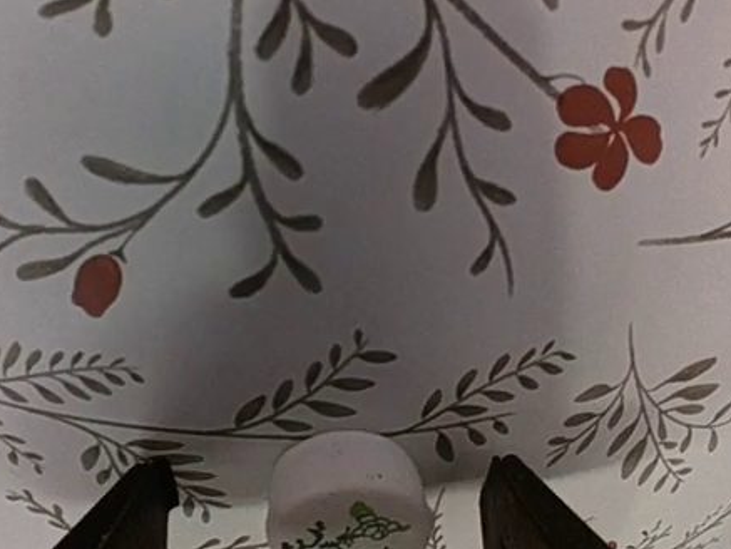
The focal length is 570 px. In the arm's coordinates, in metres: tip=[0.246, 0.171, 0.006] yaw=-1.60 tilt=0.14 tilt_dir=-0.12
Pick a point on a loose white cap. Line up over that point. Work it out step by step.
Loose white cap: at (347, 511)
Going straight down, the gripper lands at: (323, 490)
Error right in the image ≈ 0.004 m
Error up in the image ≈ 0.009 m (measured in the arm's xy plane; from this camera angle, the point appears below the landing spot)
Image right, in the arm's axes = (cos(yaw), sin(yaw)) = (cos(-1.60), sin(-1.60)) = (-0.029, -1.000)
Image up, in the arm's axes = (-sin(yaw), cos(yaw)) = (1.000, -0.029)
Move = error right × image right + error up × image up = 0.004 × (-0.029, -1.000) + 0.009 × (1.000, -0.029) = (0.009, -0.004) m
Target = tip + move = (0.246, 0.171) + (0.009, -0.004) = (0.255, 0.167) m
Distance to move = √(0.009² + (-0.004)²) = 0.010 m
Lined up already (within 0.02 m)? 0.010 < 0.02, so yes
